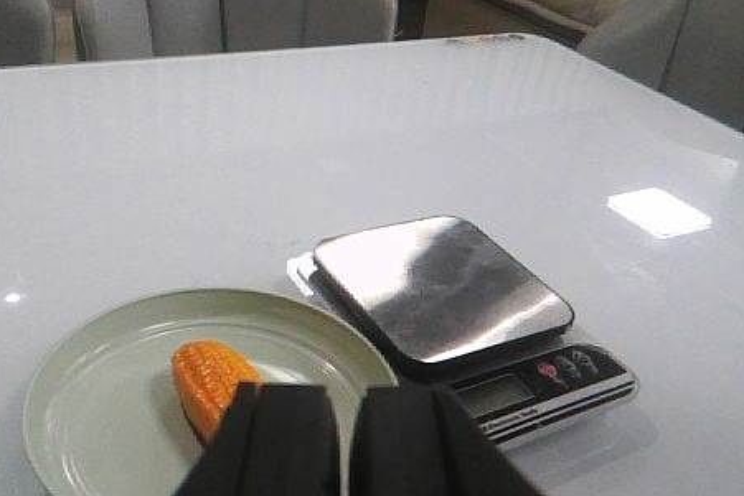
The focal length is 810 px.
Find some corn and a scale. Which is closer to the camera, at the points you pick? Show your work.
Corn: at (208, 368), depth ≈ 43.0 cm
Scale: at (457, 315), depth ≈ 50.7 cm
Depths: 43.0 < 50.7
Closer to the camera: corn
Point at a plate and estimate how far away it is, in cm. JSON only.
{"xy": [113, 447], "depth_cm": 41.8}
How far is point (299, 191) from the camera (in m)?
0.696
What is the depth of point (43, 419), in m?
0.415
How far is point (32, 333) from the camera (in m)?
0.499
